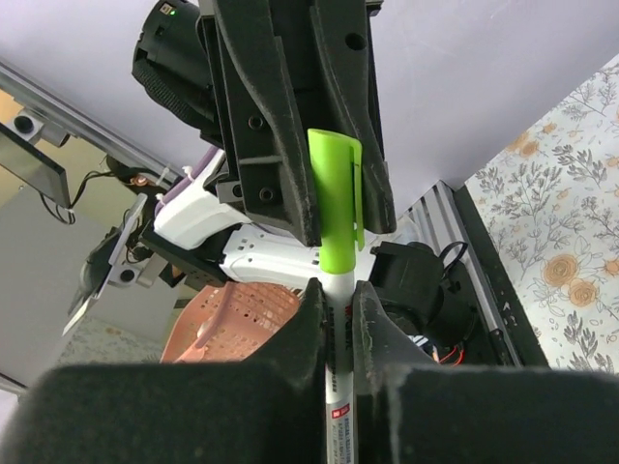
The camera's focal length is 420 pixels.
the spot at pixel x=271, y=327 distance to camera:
80.4 centimeters
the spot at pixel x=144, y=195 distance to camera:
68.4 centimeters
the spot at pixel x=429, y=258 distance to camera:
43.5 centimeters
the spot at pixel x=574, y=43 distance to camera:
56.4 centimeters
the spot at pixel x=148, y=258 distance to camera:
77.9 centimeters
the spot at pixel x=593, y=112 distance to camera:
50.6 centimeters
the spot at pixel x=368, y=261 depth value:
45.1 centimeters
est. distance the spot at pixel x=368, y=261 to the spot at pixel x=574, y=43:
45.2 centimeters
